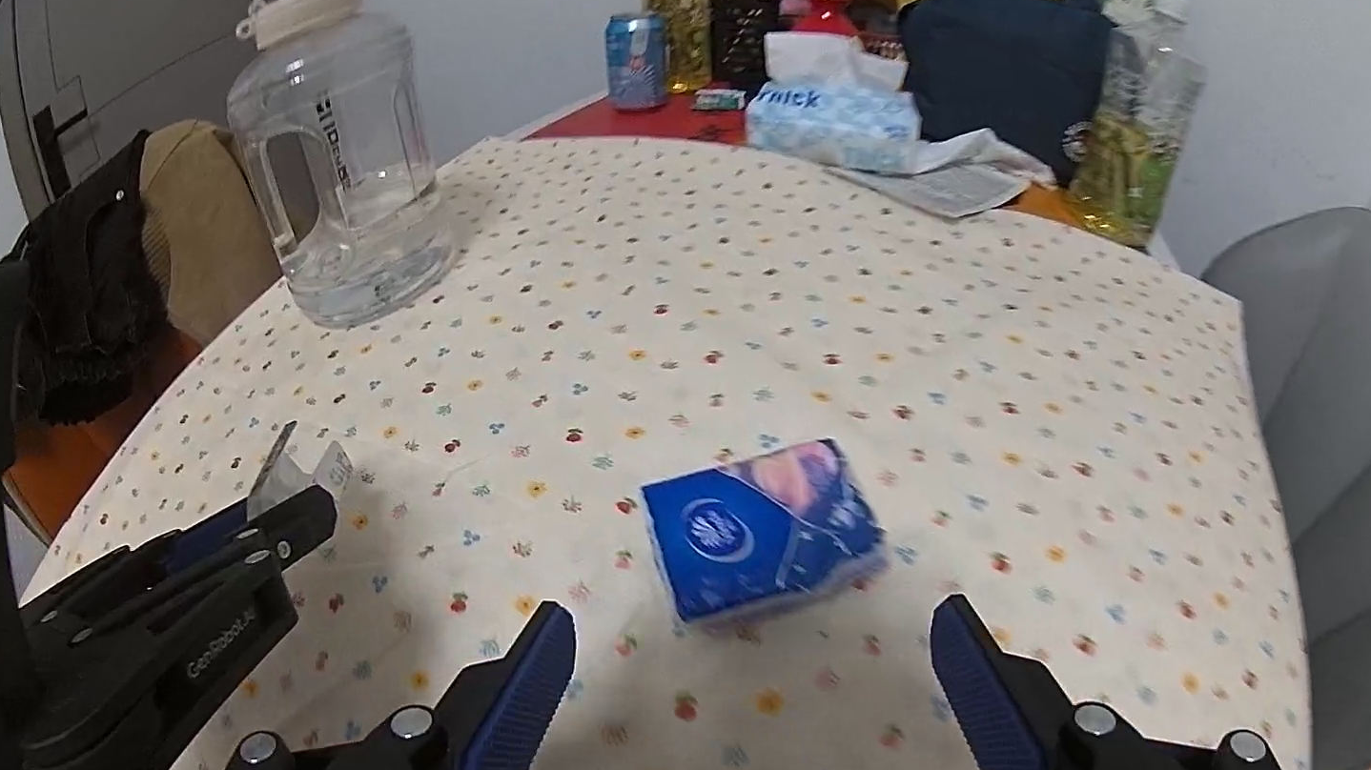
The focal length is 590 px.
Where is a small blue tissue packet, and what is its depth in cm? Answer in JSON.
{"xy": [765, 528], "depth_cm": 18.9}
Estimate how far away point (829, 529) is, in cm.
19.0
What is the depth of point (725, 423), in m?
0.25
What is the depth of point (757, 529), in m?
0.19
